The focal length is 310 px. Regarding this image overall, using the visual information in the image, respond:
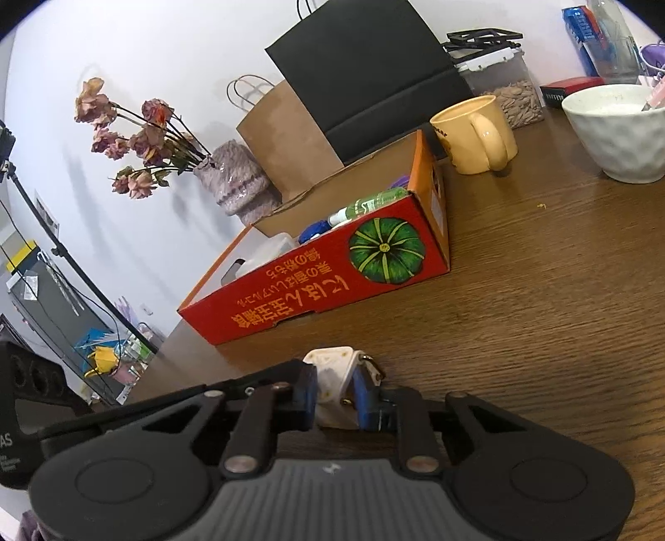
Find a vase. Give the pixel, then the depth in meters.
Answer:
[233,183], 0.625 meters

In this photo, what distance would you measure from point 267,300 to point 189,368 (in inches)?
7.80

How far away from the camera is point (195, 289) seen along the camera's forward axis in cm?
40.0

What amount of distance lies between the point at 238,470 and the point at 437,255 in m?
0.20

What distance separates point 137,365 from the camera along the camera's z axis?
1.74 m

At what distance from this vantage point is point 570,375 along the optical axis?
11.3 centimetres

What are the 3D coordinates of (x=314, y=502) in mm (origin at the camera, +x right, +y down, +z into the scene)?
(-3, 35, 45)

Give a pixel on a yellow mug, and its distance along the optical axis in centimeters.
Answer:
(477, 133), 26.4 centimeters

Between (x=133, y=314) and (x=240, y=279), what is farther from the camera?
(x=133, y=314)

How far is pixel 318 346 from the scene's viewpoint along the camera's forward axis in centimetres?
25.9

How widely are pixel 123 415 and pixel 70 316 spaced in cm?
298.0

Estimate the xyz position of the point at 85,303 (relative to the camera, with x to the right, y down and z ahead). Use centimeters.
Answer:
(-229.1, 3.3, 218.2)

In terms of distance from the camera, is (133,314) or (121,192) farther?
(133,314)

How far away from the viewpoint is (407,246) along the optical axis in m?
0.22

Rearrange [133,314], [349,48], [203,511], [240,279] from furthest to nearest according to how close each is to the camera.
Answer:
1. [133,314]
2. [349,48]
3. [240,279]
4. [203,511]

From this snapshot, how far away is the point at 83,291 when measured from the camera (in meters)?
2.00

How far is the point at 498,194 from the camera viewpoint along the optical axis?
0.868ft

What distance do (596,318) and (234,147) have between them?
71.2cm

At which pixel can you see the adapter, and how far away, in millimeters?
(332, 382), 147 millimeters

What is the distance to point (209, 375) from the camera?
1.128ft
